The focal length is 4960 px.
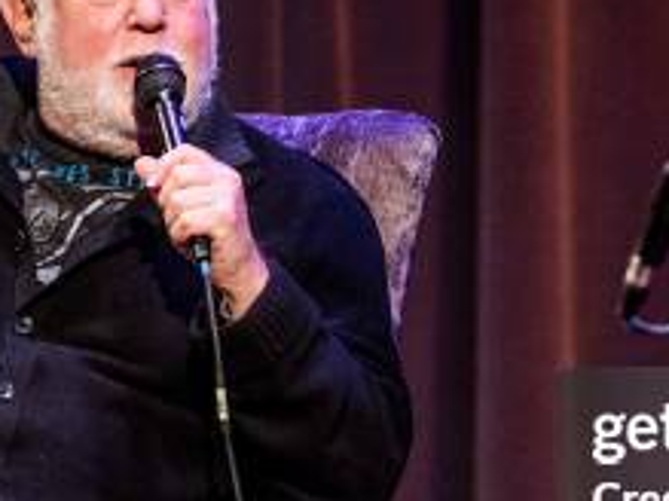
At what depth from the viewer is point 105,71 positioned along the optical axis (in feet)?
20.0

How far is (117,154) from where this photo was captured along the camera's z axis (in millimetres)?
6127

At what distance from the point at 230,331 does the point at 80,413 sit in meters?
0.39

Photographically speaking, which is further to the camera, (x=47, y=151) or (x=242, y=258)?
(x=47, y=151)

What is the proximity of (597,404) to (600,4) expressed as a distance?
67cm

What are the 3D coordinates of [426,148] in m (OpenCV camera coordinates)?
(0.12, -0.13, 6.28)

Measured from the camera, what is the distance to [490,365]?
7.40m

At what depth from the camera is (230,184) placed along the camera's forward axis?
17.2ft

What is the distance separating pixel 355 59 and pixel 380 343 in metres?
1.89

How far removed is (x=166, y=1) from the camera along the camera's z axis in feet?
20.2

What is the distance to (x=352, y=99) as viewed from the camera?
7598mm

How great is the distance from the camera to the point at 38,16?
633 cm

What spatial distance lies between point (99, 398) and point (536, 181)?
5.82 feet

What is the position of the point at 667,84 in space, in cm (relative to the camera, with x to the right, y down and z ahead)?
(49, -24, 727)

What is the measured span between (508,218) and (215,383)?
6.03ft

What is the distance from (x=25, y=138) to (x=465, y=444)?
60.2 inches

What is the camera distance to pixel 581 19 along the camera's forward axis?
23.9 ft

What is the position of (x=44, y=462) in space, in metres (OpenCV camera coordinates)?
(-0.33, 0.24, 5.68)

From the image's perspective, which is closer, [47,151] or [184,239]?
[184,239]

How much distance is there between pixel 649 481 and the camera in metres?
6.85
